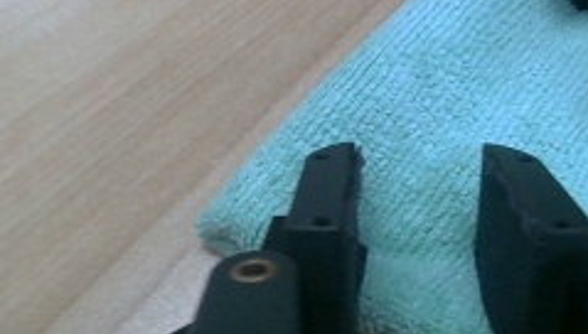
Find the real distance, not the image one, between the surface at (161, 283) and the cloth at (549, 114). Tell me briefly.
Just about 9.2 centimetres.
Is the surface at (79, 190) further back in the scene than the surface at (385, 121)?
Yes
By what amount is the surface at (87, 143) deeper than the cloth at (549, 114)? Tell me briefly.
Estimated 2.5 centimetres.
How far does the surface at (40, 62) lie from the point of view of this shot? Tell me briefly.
Maybe 14.9 centimetres.
